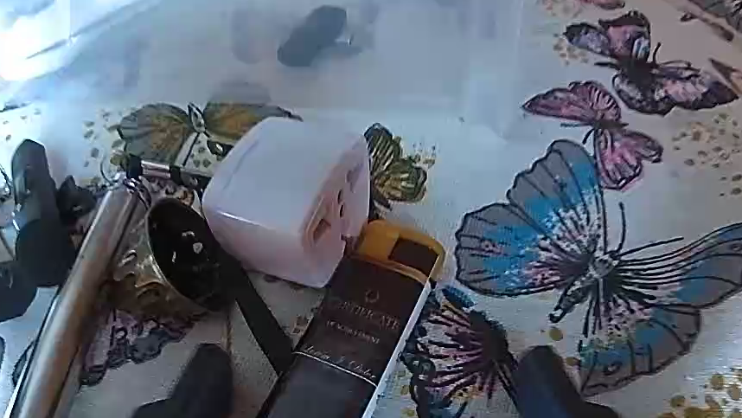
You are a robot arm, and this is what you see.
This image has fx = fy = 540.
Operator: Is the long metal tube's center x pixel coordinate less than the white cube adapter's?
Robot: yes
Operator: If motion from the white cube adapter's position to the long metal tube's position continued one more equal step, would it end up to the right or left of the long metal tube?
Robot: left
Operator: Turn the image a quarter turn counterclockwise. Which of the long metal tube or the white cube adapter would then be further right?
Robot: the long metal tube
